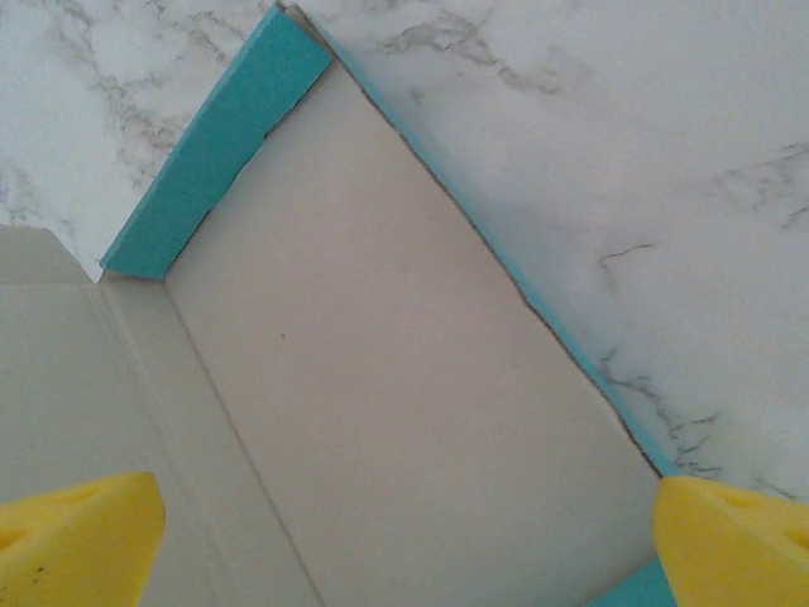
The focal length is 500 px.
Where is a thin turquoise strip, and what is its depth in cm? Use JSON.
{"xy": [276, 66], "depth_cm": 17.2}
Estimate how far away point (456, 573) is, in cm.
15.4
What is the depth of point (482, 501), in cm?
15.1
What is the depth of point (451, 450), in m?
0.156
